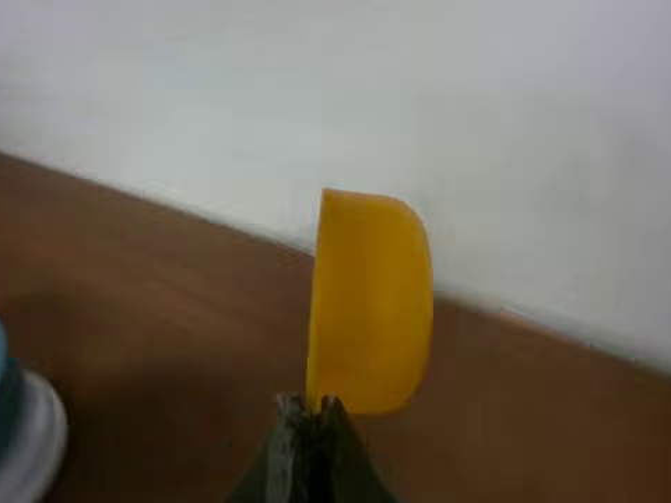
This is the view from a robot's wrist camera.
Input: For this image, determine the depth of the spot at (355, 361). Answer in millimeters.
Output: 107 mm or so.
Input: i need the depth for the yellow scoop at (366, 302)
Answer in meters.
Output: 0.109 m from the camera.
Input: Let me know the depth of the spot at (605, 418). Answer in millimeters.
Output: Maybe 355 mm.
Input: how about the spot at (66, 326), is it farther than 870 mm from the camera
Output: no
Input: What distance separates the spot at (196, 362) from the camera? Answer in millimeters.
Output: Depth: 410 mm.
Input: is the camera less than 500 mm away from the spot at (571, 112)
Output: yes
